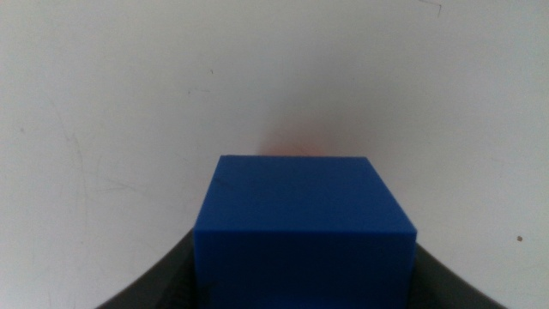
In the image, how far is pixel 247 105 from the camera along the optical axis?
24.6cm

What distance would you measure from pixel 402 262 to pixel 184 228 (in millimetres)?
177

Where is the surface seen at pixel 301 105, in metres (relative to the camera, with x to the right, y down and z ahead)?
(0.021, -0.032, 0.245)

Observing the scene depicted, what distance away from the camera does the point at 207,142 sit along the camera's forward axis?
24.8cm

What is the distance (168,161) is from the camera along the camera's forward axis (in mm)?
249

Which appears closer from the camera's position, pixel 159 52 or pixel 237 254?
pixel 237 254

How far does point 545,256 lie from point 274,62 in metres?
0.211

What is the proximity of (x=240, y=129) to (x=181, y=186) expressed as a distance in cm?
5.3

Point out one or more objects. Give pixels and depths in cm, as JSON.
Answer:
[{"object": "blue cube", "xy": [302, 227], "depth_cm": 10.0}]

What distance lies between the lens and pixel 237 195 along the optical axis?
0.394ft

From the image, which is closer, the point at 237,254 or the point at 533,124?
the point at 237,254

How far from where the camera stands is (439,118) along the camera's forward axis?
0.243 m

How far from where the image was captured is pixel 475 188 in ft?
0.804

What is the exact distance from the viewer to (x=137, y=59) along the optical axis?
246 millimetres

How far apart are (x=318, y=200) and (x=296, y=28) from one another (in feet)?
0.509

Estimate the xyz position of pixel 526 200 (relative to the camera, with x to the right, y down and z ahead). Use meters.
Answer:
(0.162, 0.028, 0.245)

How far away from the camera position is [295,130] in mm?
246

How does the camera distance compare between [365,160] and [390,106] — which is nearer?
[365,160]
